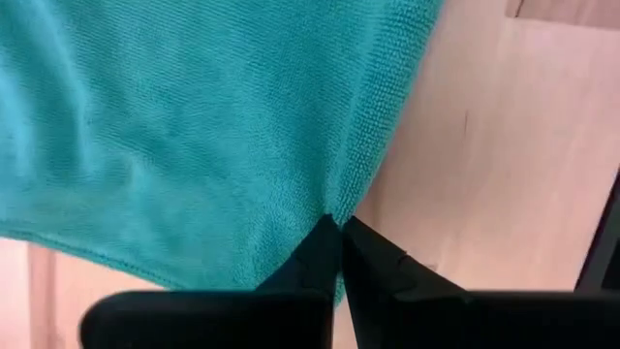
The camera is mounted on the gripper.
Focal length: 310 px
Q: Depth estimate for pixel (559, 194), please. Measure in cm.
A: 12 centimetres.
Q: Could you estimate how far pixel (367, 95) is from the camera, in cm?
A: 11 centimetres.
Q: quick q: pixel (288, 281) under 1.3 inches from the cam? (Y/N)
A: N.
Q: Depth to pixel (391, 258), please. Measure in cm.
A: 7 centimetres.
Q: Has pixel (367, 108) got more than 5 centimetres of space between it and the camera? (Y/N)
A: Y.
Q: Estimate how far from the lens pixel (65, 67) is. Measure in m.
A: 0.12 metres.
